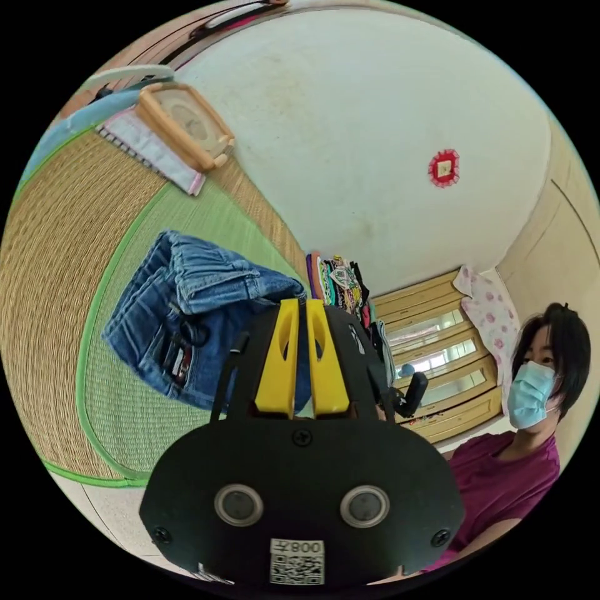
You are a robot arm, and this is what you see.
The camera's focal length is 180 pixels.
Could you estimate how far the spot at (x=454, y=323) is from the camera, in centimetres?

160.0

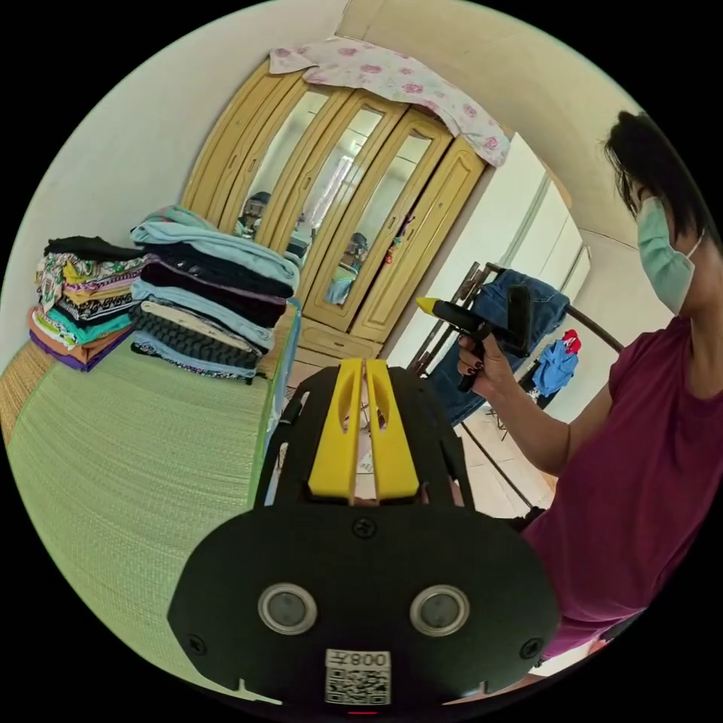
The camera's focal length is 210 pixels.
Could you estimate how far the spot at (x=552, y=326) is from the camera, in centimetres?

60.6

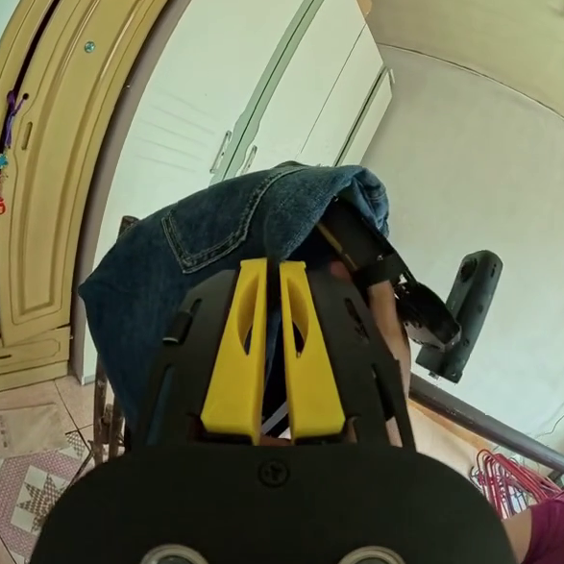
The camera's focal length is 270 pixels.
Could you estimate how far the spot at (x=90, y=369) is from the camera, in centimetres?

128.7

